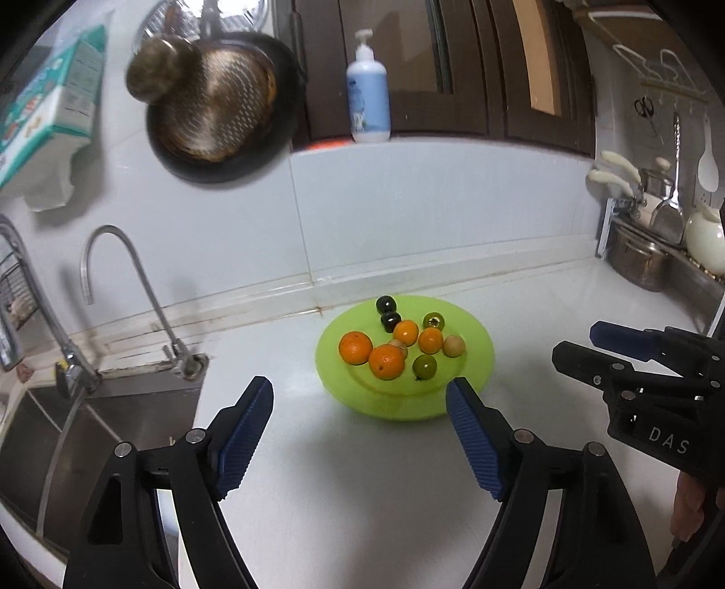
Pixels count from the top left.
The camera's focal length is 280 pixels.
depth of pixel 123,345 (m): 0.396
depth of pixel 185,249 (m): 0.359
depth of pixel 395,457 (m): 0.230
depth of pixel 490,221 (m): 0.440
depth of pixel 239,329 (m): 0.429
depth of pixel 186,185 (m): 0.310
